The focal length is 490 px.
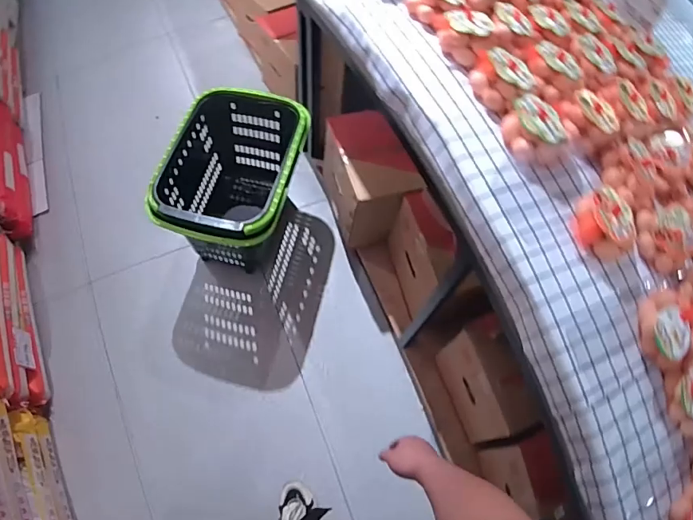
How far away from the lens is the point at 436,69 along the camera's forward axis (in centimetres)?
97.2

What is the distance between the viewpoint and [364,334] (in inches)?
64.92

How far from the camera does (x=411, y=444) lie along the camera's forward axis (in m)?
0.745

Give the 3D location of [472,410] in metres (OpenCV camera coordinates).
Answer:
(0.387, 0.429, 1.370)

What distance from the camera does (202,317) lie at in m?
1.628

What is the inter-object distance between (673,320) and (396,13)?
858mm

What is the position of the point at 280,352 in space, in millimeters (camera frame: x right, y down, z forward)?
(-220, 310, 1615)

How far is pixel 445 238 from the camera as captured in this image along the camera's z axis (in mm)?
1303

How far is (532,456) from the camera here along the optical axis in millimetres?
1125

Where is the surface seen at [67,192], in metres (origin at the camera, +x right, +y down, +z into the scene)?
(-1.164, -0.310, 1.821)

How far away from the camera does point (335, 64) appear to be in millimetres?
1398

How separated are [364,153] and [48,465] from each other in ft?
4.640

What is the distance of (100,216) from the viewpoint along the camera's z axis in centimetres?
174.7

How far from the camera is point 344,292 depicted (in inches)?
67.93
